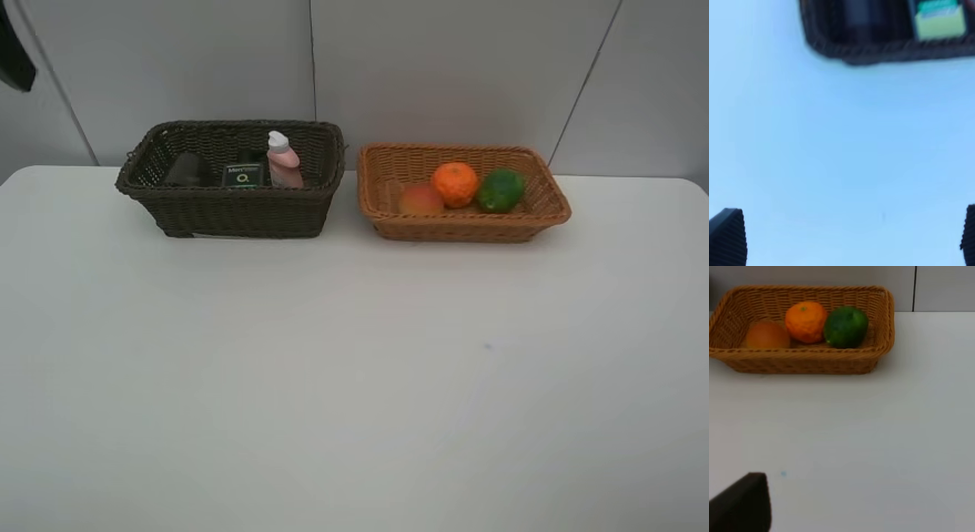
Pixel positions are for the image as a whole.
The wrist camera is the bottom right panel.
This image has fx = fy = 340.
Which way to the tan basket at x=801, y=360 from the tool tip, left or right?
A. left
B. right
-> A
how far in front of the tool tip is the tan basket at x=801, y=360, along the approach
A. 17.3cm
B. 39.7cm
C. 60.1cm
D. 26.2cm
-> B
